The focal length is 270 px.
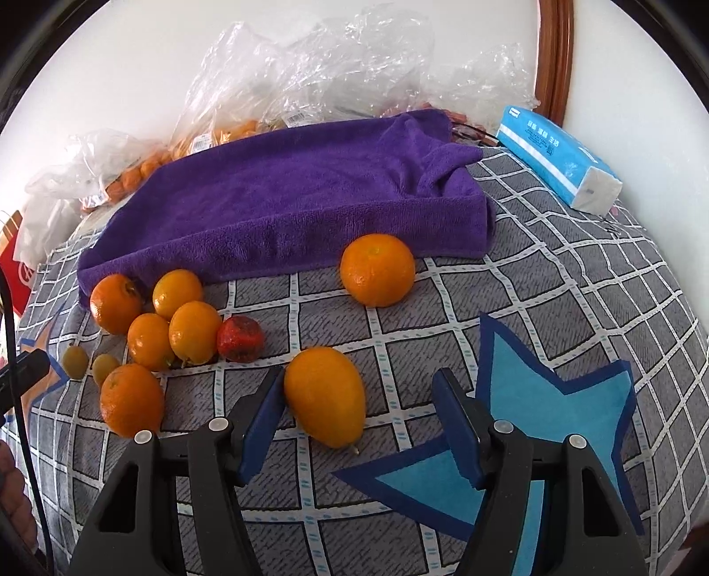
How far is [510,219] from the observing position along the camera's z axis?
0.179m

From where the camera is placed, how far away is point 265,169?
26.8cm

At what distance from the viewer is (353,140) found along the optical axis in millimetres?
281

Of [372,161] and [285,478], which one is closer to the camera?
[285,478]

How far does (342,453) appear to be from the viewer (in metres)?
0.099

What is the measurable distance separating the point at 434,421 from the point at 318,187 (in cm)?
20.5

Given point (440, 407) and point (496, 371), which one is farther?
point (496, 371)

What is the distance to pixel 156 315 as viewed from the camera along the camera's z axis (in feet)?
0.414

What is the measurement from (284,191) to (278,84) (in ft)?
0.787

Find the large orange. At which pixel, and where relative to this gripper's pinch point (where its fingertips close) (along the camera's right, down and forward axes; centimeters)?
[377,269], offset (0.8, -5.2, 0.5)

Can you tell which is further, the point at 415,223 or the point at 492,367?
the point at 415,223

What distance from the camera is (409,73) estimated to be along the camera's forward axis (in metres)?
0.242

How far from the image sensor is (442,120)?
0.273m

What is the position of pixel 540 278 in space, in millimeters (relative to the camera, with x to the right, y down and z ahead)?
(114, -15, 145)

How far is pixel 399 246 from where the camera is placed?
0.139m

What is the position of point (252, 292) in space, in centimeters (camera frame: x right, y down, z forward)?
(-6.7, -0.6, 16.2)

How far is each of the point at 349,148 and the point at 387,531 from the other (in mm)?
334

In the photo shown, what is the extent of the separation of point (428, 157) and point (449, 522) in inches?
9.77
